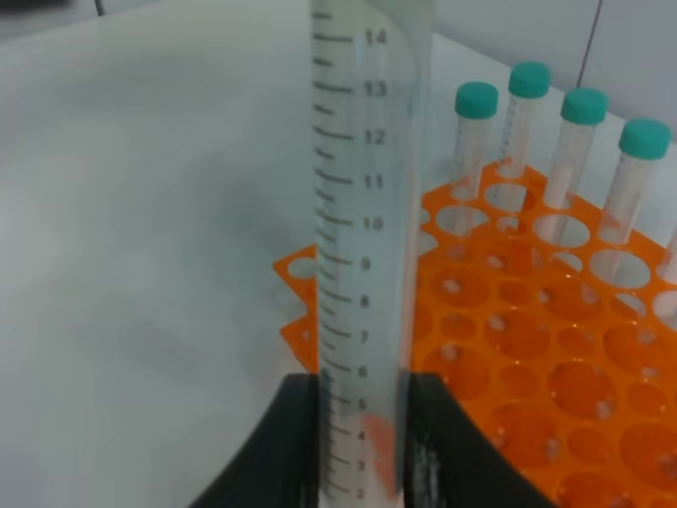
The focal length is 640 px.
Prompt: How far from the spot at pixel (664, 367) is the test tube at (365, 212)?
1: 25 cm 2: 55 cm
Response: 1: 25 cm

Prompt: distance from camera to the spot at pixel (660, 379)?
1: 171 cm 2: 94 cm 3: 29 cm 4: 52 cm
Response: 3: 29 cm

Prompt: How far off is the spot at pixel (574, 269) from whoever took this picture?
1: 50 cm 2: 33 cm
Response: 2: 33 cm

